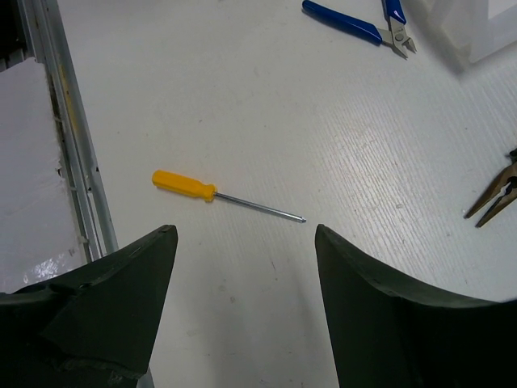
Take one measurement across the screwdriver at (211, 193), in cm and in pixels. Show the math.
Real size ≈ 16.3 cm
Edges: (153, 176), (306, 221)
Apparent size = √((306 − 153)² + (221 − 176)²) = 159 px
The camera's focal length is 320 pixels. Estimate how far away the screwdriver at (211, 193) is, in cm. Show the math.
Distance from the camera = focal length × real size ÷ apparent size = 320 × 16.3 ÷ 159 = 32.8 cm
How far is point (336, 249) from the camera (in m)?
0.11
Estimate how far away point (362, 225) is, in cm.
29.2
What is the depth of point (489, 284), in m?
0.26
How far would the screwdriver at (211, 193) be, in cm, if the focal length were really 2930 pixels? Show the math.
Distance from the camera = focal length × real size ÷ apparent size = 2930 × 16.3 ÷ 159 = 300.4 cm
